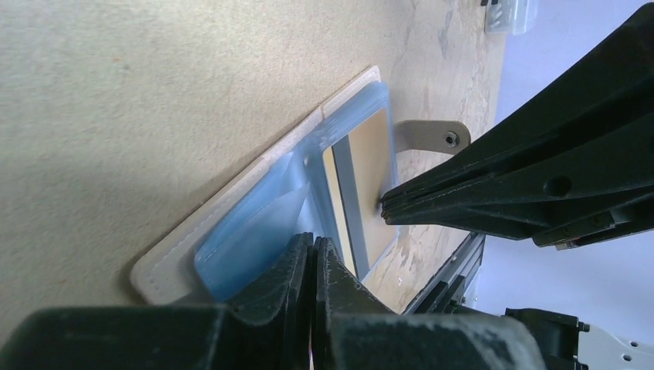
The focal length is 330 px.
Q1. what depth is pixel 264,121 at
(in metres) Tell me briefly.
A1. Roughly 0.127 metres.

Q2. Measure how far pixel 444,147 and pixel 264,121 are from each other. (in metres) Tell me briefly.
A2. Roughly 0.122 metres.

Q3. For this image, is pixel 444,147 less than 0.42 metres away from the camera?
A3. Yes.

Q4. Please tell me whether pixel 638,99 or pixel 578,310 is farther from the camera. Tell me briefly.
A4. I think pixel 578,310.

Q5. please estimate depth for pixel 359,130
(in metres) Tell me briefly.
A5. Roughly 0.160 metres from the viewpoint.

Q6. i need the depth for pixel 369,55
(in metres) Tell me briefly.
A6. Its depth is about 0.186 metres.

